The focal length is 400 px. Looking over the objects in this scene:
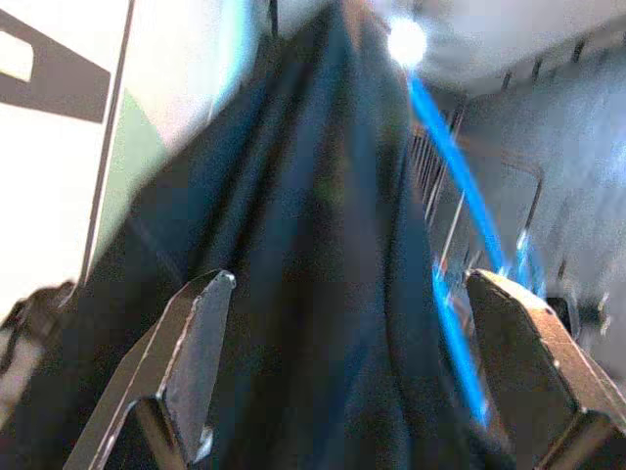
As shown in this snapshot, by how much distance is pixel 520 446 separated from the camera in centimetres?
8.1

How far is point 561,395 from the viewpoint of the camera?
0.07 metres

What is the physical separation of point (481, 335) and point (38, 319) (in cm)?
102.9

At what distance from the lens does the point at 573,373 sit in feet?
0.23

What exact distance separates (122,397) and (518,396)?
0.08m

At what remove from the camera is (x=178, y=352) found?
2.84 inches

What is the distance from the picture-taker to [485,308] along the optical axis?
0.331ft

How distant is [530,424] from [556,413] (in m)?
0.01

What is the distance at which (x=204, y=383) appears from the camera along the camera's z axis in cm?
8.6

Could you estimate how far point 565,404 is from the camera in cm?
6.6

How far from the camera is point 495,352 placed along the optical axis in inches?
3.71

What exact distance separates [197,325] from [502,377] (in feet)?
0.23

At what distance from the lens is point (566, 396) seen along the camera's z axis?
67mm

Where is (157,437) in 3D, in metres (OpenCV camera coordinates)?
(-0.027, 0.035, 0.067)

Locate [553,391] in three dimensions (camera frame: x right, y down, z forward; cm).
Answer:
(4.3, 2.8, 7.0)

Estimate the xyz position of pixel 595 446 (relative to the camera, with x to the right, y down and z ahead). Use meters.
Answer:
(0.051, 0.039, 0.071)
